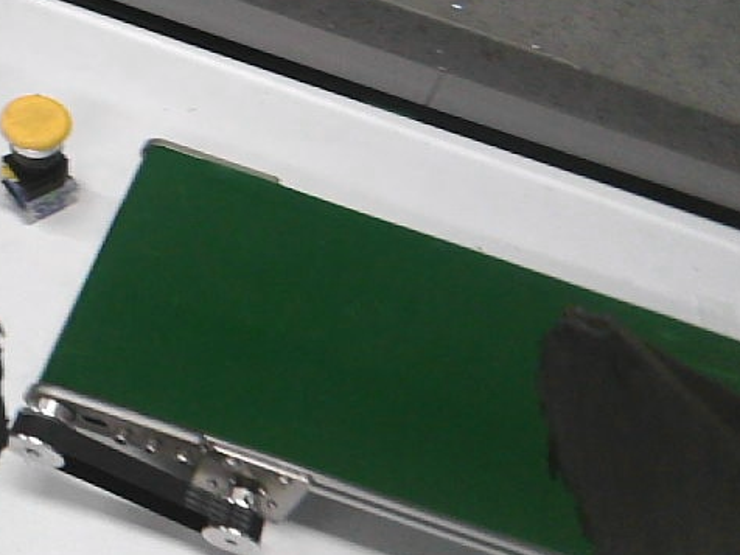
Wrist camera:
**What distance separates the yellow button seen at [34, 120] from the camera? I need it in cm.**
Around 41.8 centimetres.

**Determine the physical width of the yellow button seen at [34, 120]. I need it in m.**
Something like 0.036 metres.

